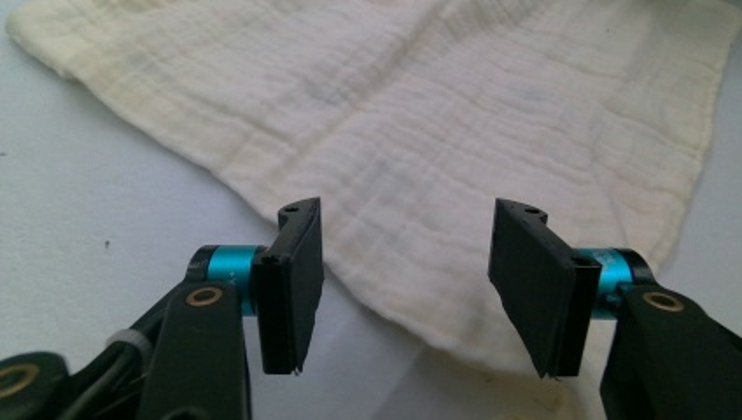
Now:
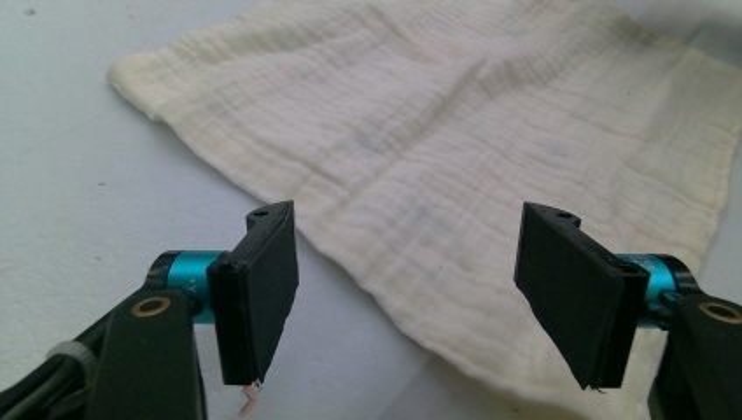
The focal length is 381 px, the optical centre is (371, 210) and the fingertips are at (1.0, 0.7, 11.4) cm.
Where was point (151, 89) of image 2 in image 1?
[60, 42]
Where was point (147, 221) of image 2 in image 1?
[60, 194]
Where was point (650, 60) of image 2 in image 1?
out of view
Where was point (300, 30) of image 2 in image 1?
out of view
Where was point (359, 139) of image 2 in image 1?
[309, 89]
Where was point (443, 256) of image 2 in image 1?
[406, 215]
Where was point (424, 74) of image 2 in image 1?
[382, 16]
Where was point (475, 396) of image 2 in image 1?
[442, 368]
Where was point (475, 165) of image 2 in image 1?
[440, 113]
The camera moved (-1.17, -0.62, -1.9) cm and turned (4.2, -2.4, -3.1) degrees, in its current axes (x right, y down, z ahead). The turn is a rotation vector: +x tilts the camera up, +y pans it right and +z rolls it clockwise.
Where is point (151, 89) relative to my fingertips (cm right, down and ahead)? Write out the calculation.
Match in image 1: (60, 42)
Lens distortion: small
Corrected for the turn = (60, 42) rotated by (-4.2, 2.4, 3.1) degrees = (102, 64)
Parallax in x = 102 - 151 = -49 px
Pixels from centre = 102 - 371 = -269 px
Depth = (focal length × move right - pixels from centre × move ahead) / parallax = (381 × (-1.17) - (-269) × (-1.9)) / (-49) = (-445.77 - 511.1) / (-49) = -956.87 / (-49) = 19.5 cm
Right of the camera = (x - centre x) × depth / focal length = (151 - 371) × 19.5 / 381 = -11.3 cm
Down from the camera = (y - centre y) × depth / focal length = (89 - 210) × 19.5 / 381 = -6.2 cm
From the fingertips = (right, down, depth) - fingertips = (-11.3, -6.2, 19.5) - (1.0, 0.7, 11.4) = (-12.3, -6.9, 8.1) cm
Between the fingers? no
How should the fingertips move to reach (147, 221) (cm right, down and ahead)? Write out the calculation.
Match in image 1: (60, 194)
Lens distortion: small
Corrected for the turn = (60, 194) rotated by (-4.2, 2.4, 3.1) degrees = (87, 206)
Parallax in x = 87 - 147 = -60 px
Pixels from centre = 87 - 371 = -284 px
Depth = (focal length × move right - pixels from centre × move ahead) / parallax = (381 × (-1.17) - (-284) × (-1.9)) / (-60) = (-445.77 - 539.6) / (-60) = -985.37 / (-60) = 16.4 cm
Right of the camera = (x - centre x) × depth / focal length = (147 - 371) × 16.4 / 381 = -9.6 cm
Down from the camera = (y - centre y) × depth / focal length = (221 - 210) × 16.4 / 381 = 0.5 cm
From the fingertips = (right, down, depth) - fingertips = (-9.6, 0.5, 16.4) - (1.0, 0.7, 11.4) = (-10.6, -0.2, 5.0) cm
Between the fingers? no
